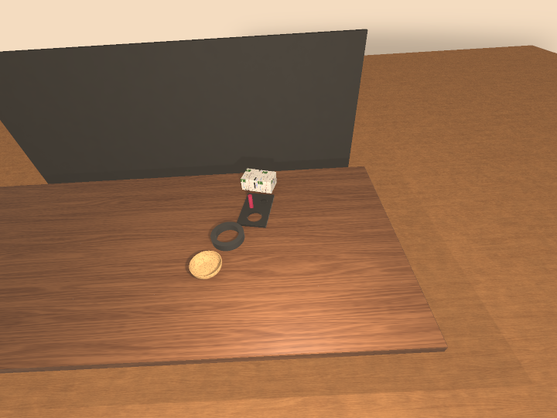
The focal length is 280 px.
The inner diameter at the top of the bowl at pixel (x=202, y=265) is 91 millimetres.
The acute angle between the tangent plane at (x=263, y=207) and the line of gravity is 88 deg.
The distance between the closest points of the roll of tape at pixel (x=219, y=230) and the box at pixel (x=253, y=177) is 200 millimetres.
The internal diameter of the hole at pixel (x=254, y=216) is 52 millimetres.
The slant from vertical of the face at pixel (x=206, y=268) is 90 deg.
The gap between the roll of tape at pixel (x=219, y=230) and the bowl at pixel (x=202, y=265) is 29 millimetres.
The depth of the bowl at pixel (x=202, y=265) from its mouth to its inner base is 28 millimetres.
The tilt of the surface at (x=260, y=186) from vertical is 0 deg.
